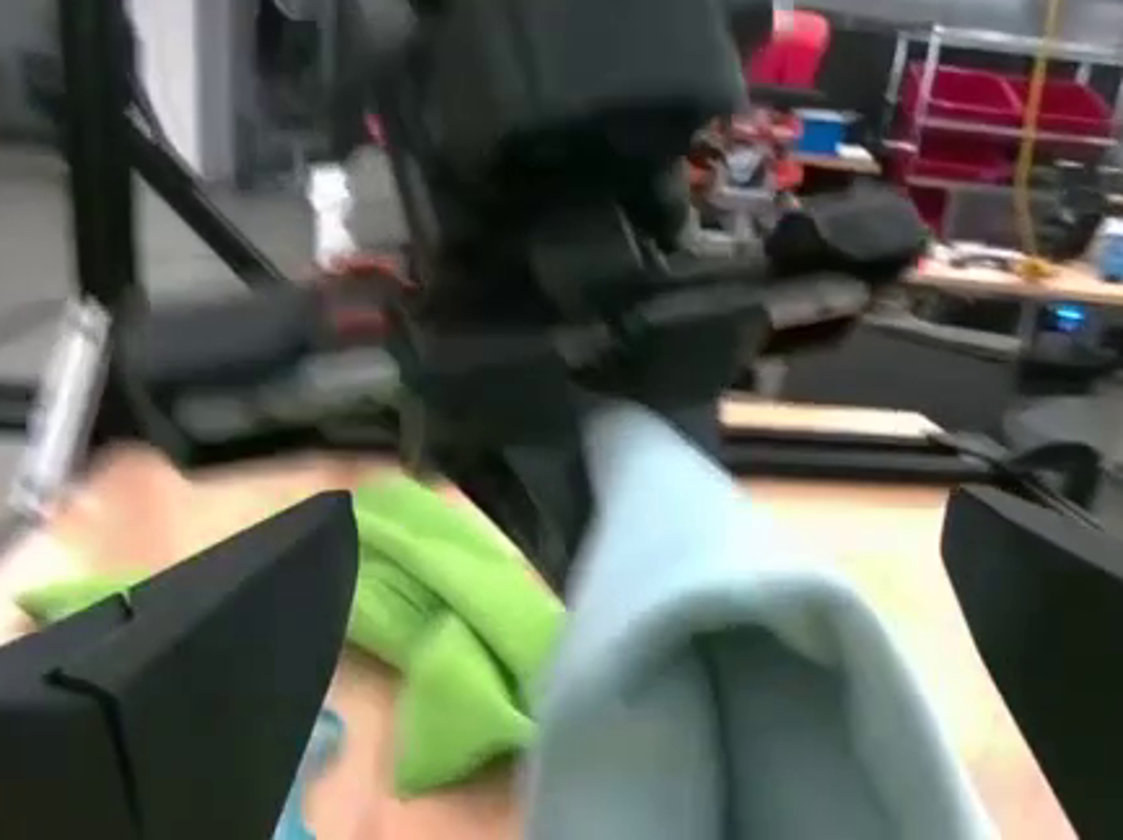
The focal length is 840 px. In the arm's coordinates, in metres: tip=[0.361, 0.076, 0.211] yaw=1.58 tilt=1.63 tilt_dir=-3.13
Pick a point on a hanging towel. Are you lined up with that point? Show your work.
Hanging towel: pixel (722, 659)
Going straight down, the gripper lands at: (637, 628)
Offset right in the image ≈ 0.015 m
Offset up in the image ≈ 0.009 m, after correcting for the viewing angle (in raw pixels, the point is below the landing spot)
Image right, in the arm's axes = (cos(yaw), sin(yaw)) = (cos(1.58), sin(1.58)) = (-0.009, 1.000)
Image up, in the arm's axes = (-sin(yaw), cos(yaw)) = (-1.000, -0.009)
Move = offset right * image right + offset up * image up = 0.015 * (-0.009, 1.000) + 0.009 * (-1.000, -0.009) = (-0.009, 0.015) m
Goal = tip + move = (0.361, 0.076) + (-0.009, 0.015) = (0.352, 0.091) m
Length of the move = sqrt((-0.009)^2 + 0.015^2) = 0.017 m
Lined up (within 0.02 m)? 0.017 < 0.02, so yes
